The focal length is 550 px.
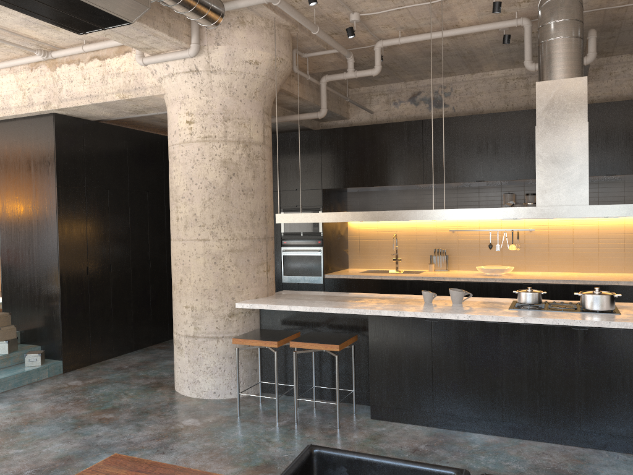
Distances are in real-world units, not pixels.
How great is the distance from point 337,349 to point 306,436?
724 mm

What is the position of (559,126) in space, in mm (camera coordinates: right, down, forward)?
(1904, -868, 4290)

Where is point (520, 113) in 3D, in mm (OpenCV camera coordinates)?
(2490, -1515, 6702)

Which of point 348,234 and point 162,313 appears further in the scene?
point 348,234

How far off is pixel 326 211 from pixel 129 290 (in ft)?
9.64

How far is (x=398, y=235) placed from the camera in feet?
27.6

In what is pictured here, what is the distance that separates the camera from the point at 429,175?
283 inches

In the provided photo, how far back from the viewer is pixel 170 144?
18.1 ft

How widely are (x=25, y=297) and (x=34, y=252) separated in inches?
22.6

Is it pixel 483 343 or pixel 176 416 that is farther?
pixel 176 416

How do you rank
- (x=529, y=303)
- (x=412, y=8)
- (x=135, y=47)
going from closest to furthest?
(x=529, y=303)
(x=135, y=47)
(x=412, y=8)

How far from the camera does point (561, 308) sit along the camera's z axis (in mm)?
4508

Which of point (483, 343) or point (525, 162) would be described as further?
point (525, 162)

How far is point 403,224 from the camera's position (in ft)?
27.5

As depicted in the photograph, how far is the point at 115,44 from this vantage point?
556 cm

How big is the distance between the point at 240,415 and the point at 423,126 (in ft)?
14.3

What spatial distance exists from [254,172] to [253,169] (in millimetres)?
43

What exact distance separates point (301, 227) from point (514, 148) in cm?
307

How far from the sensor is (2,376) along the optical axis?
18.8 feet

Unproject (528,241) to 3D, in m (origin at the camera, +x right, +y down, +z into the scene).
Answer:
(2.97, 0.06, 7.66)

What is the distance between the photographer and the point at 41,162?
6.40 m

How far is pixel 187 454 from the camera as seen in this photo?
4.07m

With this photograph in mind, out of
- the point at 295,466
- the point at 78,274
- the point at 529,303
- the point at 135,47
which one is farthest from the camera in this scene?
the point at 78,274
